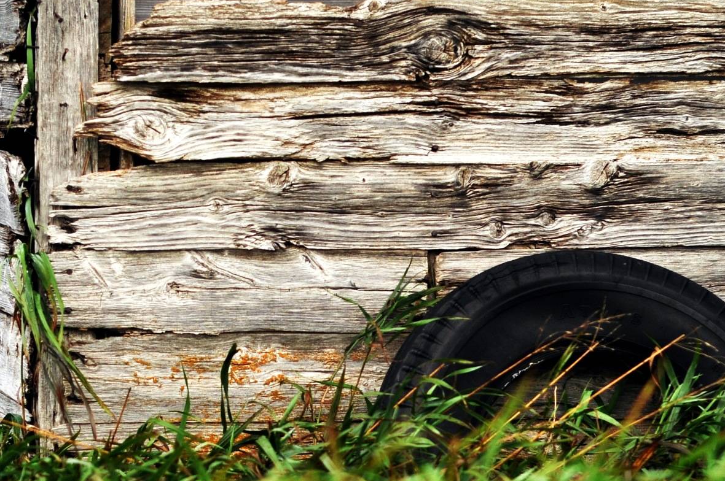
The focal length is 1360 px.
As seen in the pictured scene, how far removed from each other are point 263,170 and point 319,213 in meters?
0.25

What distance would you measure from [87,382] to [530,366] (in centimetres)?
147

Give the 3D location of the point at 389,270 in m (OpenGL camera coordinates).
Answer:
(0.09, -0.11, -4.77)

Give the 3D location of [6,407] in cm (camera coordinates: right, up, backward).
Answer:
(-125, -59, -469)

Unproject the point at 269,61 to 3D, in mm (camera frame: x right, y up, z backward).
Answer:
(-314, 600, -4601)

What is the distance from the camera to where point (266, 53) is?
4598 millimetres

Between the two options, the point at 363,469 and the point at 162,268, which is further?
the point at 162,268

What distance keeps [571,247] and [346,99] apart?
0.97 metres

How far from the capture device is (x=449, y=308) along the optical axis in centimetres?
464

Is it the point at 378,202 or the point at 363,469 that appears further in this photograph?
the point at 378,202

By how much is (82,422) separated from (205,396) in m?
0.43

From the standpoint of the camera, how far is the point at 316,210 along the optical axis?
4.70 m

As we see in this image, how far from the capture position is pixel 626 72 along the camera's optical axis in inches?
193

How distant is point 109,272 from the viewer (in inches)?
179

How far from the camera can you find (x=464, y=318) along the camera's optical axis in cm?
456

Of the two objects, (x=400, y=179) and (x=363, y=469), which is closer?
(x=363, y=469)

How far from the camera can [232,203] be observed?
4615 millimetres

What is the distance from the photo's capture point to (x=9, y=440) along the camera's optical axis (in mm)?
4532

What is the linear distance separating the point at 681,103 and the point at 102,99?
204cm

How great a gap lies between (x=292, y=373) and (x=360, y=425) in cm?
30

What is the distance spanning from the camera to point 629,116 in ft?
16.2
